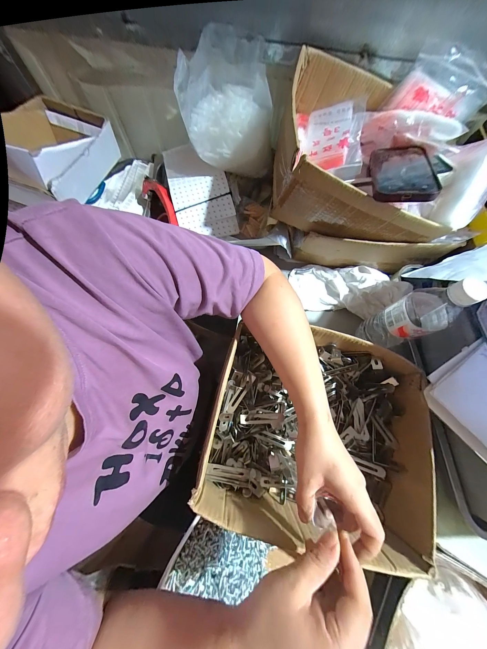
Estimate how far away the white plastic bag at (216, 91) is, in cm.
39.6
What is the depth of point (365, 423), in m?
0.287
